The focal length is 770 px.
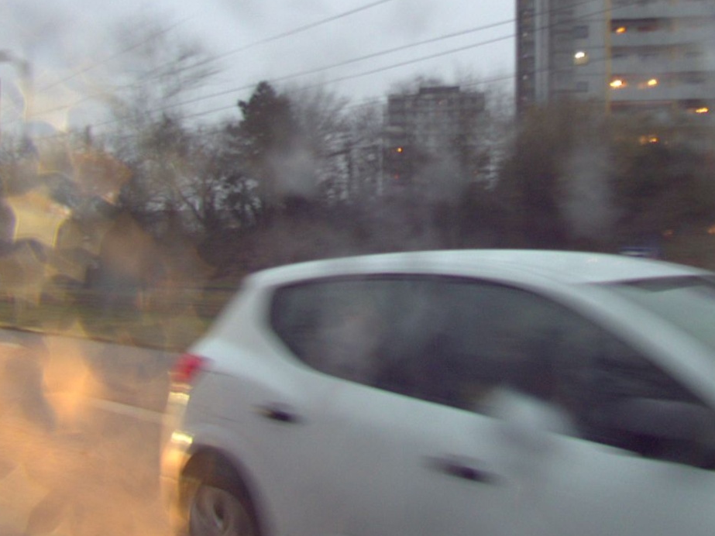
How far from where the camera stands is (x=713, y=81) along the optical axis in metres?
77.4

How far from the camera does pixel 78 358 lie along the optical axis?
41.2 ft

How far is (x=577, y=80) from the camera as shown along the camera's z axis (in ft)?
28.7

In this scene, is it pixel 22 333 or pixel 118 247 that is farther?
pixel 118 247

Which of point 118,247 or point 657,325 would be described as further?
point 118,247

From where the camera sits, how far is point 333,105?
154ft

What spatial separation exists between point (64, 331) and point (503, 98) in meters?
14.4

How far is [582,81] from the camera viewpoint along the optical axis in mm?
8761

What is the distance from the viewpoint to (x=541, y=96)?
74.9 ft

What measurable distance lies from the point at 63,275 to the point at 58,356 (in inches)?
2282

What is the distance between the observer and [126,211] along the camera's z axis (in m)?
65.8

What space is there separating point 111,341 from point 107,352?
777mm

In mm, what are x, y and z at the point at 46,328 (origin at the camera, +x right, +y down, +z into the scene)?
(-6321, 1194, 16157)

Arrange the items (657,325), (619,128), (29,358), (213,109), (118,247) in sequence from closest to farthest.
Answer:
(657,325) → (29,358) → (213,109) → (619,128) → (118,247)

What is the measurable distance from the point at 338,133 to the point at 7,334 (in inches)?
1302

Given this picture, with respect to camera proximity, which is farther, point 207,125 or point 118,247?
point 118,247

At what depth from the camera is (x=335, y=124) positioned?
49954 millimetres

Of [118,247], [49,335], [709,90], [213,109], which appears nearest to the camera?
[213,109]

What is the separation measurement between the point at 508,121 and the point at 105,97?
12860 millimetres

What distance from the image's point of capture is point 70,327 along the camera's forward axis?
1602cm

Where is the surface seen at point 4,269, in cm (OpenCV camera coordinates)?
(-3395, 5, 7633)

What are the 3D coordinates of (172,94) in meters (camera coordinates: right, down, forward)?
(-3.57, -3.27, 15.09)

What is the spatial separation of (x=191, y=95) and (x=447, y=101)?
95.3 ft
